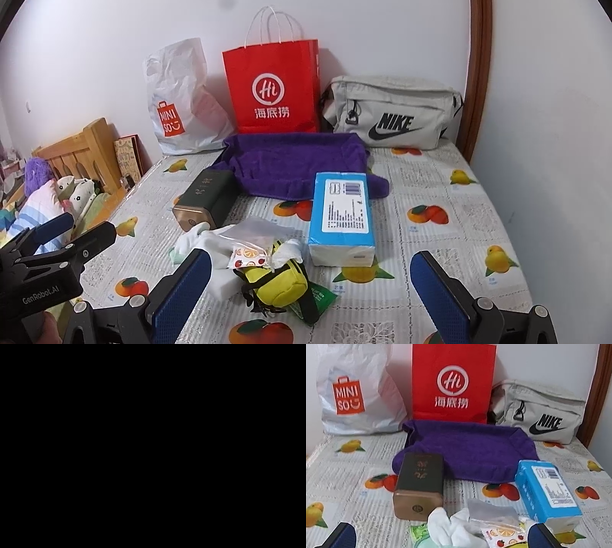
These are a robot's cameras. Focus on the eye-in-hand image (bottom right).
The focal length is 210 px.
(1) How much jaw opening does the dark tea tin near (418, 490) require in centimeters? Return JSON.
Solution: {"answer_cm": 7.6}
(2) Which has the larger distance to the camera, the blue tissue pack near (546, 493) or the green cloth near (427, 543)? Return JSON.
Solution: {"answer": "blue tissue pack"}
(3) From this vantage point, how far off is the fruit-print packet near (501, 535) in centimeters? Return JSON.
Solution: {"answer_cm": 27.9}
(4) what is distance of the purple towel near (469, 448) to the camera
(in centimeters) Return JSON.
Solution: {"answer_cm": 54.0}
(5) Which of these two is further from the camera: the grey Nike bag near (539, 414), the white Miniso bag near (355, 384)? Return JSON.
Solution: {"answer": "grey Nike bag"}
